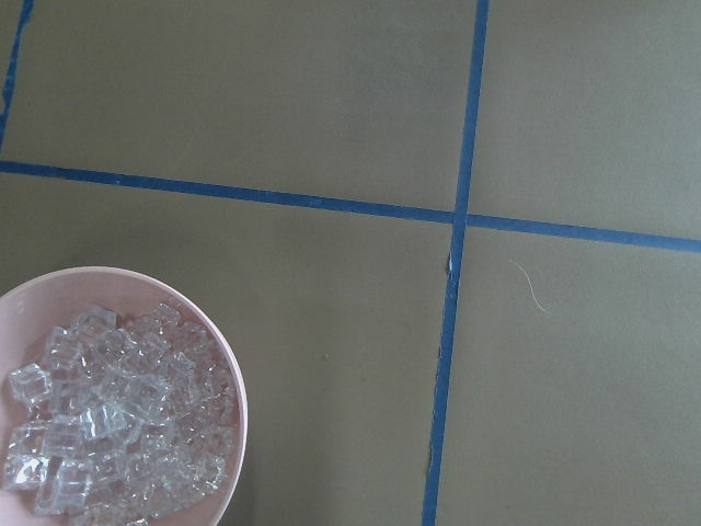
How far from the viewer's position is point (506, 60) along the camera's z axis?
0.435 meters

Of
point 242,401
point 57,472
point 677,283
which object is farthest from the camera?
point 677,283

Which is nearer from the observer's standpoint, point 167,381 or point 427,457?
point 167,381

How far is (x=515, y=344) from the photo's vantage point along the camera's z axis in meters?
0.406

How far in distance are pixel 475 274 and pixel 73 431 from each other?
32.5 cm

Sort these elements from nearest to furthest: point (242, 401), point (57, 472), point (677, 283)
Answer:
1. point (242, 401)
2. point (57, 472)
3. point (677, 283)

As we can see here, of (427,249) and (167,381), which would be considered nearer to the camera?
(167,381)

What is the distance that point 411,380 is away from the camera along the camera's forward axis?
0.405m

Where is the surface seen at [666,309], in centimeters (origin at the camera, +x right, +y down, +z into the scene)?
(25.3, 3.9, 40.6)

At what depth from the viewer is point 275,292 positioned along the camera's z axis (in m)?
0.417

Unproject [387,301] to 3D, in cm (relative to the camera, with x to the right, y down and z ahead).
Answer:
(2.9, 3.3, 41.3)

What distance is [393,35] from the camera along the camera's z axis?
441 millimetres

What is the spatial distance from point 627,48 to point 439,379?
32.4 centimetres

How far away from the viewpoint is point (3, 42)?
1.476 ft

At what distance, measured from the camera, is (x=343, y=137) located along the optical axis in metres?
0.431

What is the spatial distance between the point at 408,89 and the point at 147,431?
339mm

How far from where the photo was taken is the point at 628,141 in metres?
0.424

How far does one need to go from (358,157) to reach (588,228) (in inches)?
7.82

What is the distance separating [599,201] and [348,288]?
219mm

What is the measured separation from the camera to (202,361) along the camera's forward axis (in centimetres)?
37.3

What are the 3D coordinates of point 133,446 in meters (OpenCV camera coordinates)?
(-0.155, 0.131, 0.359)

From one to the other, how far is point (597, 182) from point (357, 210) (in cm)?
20.0
